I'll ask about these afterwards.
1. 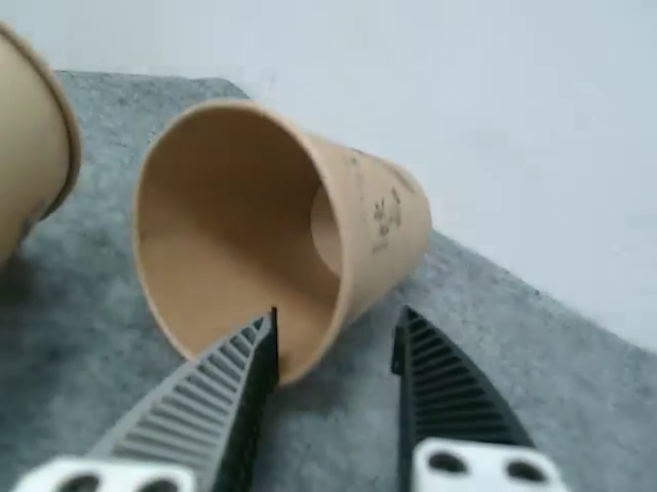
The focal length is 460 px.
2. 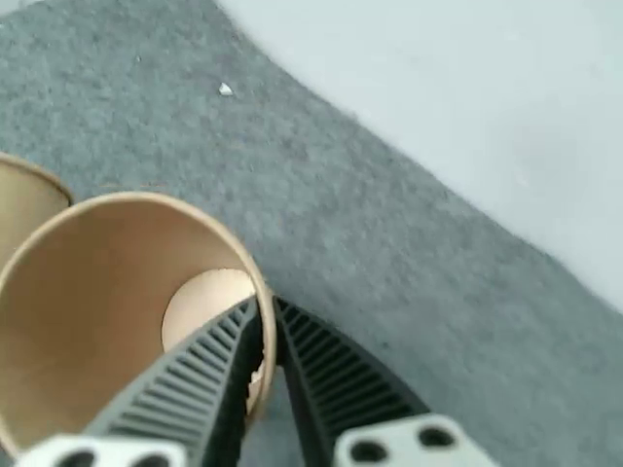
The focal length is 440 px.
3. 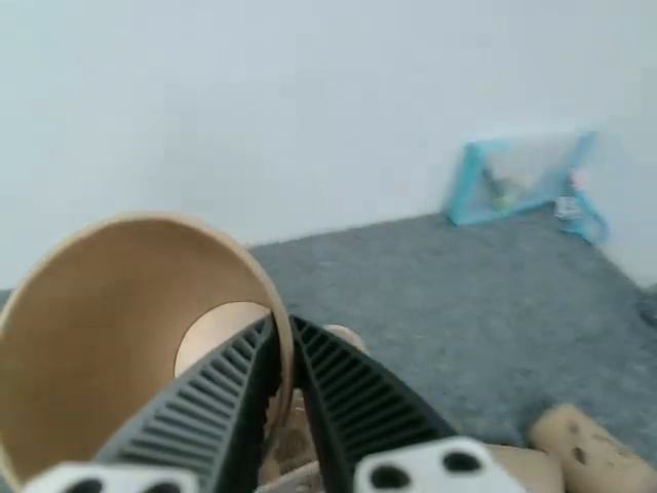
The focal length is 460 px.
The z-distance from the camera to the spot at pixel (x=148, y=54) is 38 cm.
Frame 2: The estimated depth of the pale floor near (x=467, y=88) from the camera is 25 cm.
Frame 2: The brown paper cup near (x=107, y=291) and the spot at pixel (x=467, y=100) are 22 cm apart.
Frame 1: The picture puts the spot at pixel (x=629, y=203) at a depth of 21 cm.
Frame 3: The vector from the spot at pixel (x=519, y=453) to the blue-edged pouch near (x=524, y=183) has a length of 43 cm.
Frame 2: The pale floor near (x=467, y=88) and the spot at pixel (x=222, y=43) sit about 16 cm from each other.
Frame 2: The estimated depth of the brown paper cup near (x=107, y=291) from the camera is 16 cm.
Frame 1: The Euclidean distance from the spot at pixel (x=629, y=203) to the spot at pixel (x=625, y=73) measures 6 cm.
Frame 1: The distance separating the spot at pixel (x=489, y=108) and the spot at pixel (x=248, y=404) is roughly 19 cm.
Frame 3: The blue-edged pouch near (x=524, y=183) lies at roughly 70 cm from the camera.
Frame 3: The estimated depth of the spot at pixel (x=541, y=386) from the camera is 51 cm.
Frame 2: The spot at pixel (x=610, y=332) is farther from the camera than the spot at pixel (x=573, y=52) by 4 cm.
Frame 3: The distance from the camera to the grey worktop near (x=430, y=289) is 57 cm.
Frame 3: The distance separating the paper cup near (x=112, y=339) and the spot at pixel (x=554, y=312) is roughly 55 cm.
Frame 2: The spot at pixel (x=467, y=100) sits 26 cm from the camera.
